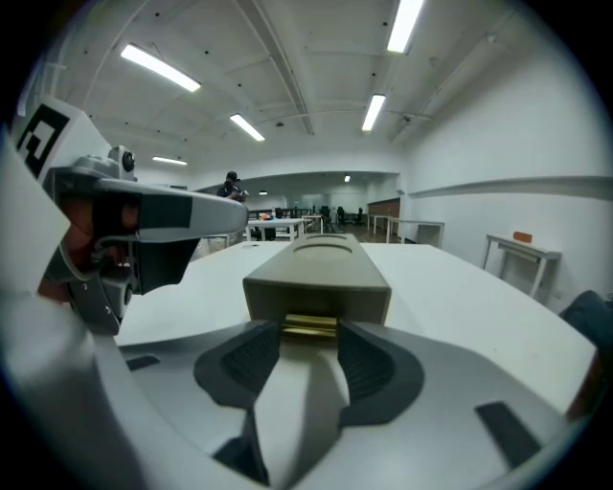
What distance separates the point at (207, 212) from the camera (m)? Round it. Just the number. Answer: 0.08
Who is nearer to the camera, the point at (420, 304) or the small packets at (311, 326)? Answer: small packets at (311, 326)
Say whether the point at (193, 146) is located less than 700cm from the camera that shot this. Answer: Yes
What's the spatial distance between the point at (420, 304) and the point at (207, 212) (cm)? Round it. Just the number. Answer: 26
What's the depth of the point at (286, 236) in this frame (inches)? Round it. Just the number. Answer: 181
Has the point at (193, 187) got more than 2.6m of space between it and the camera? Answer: Yes
